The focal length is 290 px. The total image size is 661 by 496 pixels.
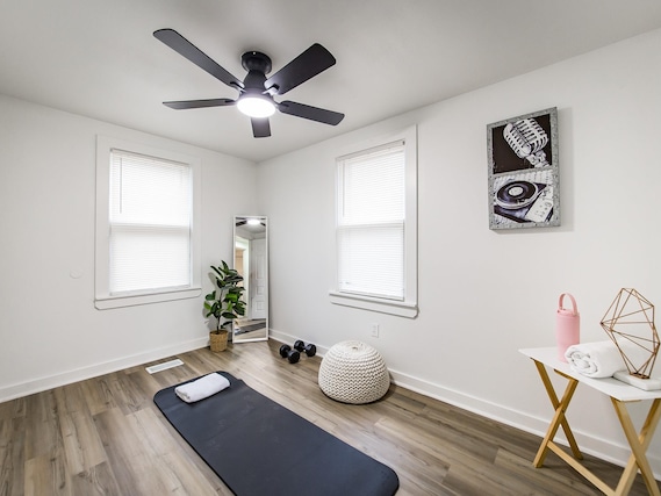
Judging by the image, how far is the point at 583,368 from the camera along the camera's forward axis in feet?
4.66

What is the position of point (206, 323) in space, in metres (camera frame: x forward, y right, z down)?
(3.65, -1.58, 0.96)

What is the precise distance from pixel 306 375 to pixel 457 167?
2.36m

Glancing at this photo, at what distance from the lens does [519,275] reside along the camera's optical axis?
205 cm

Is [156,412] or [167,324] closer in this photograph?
[156,412]

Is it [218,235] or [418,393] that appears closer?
[418,393]

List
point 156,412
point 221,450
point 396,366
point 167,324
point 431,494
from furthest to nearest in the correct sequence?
point 167,324 > point 396,366 > point 156,412 > point 221,450 > point 431,494

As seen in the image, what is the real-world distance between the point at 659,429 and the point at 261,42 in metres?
3.18

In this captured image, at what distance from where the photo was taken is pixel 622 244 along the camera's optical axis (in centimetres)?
170

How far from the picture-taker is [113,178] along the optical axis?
295cm

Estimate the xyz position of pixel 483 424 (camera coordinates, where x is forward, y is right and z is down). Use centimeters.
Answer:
(207, 111, 128)

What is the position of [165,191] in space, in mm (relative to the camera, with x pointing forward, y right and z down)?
(3336, -1921, -663)

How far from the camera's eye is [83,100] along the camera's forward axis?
242 centimetres

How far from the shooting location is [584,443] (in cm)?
180

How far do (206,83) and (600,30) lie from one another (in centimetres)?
250

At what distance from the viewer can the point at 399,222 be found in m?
2.71

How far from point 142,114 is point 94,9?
1297 mm

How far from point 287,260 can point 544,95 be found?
9.79 feet

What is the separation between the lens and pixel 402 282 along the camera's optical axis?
2699mm

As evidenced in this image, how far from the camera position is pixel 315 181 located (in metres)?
3.42

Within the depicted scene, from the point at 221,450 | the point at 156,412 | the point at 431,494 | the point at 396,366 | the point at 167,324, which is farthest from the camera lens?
the point at 167,324

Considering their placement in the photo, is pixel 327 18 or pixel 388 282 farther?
pixel 388 282

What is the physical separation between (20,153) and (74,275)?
111 cm
